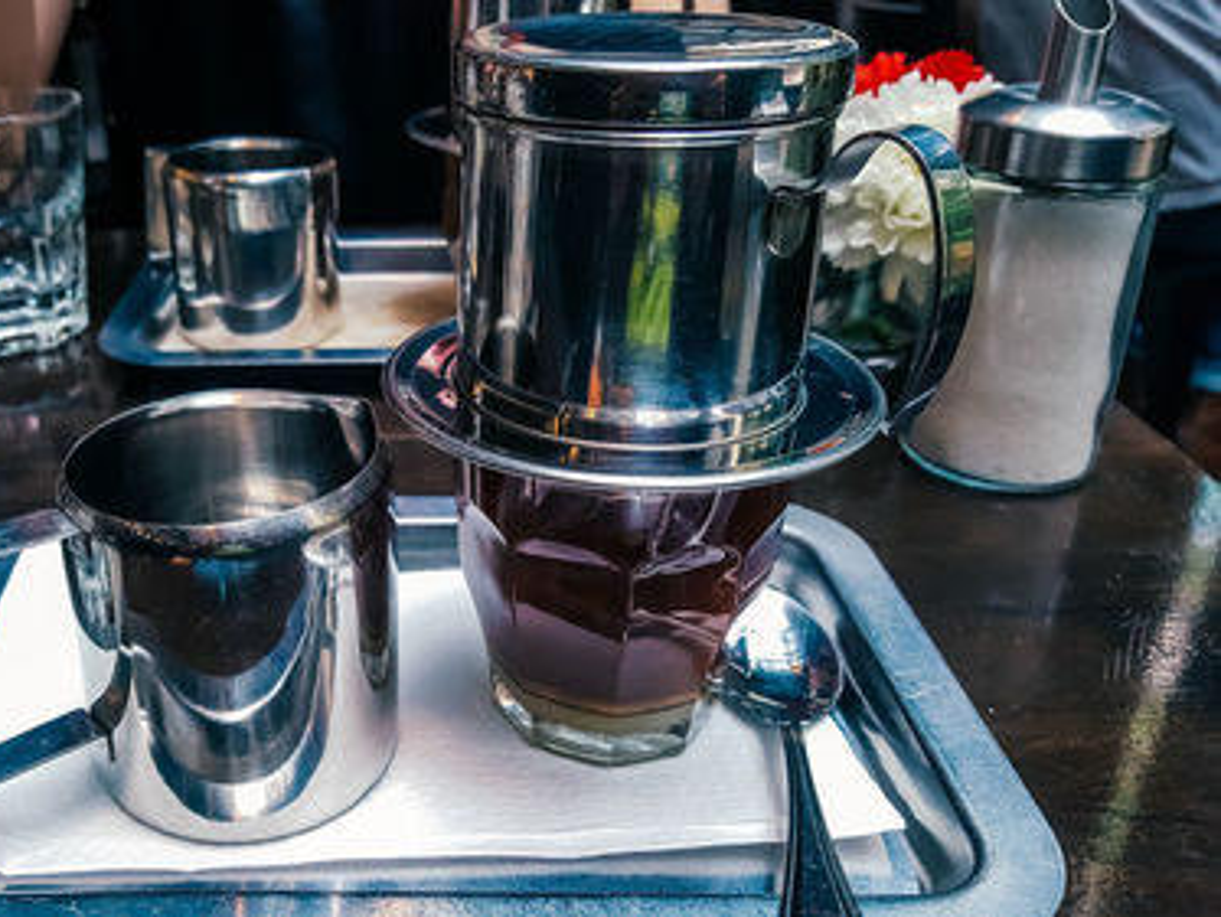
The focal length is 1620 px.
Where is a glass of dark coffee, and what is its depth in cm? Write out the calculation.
Location: (608, 602)
Endpoints: (488, 651), (778, 530)
Span in pixels = sqrt((778 - 488)**2 + (651 - 530)**2) = 314 px
Physical span ~ 5.7 cm
Distance = focal length * physical span / span in pixels = 1620 * 5.7 / 314 = 29.4 cm
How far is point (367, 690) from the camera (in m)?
0.29
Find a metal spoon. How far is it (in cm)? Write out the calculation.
Location: (791, 699)
Endpoints: (765, 592), (821, 912)
Span in pixels = sqrt((821 - 765)**2 + (912 - 592)**2) = 325 px
Physical span ~ 6.3 cm
Distance = focal length * physical span / span in pixels = 1620 * 6.3 / 325 = 31.4 cm
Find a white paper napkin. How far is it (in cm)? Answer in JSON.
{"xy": [416, 788], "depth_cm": 29.6}
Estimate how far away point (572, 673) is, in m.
0.30
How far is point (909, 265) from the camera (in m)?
0.43
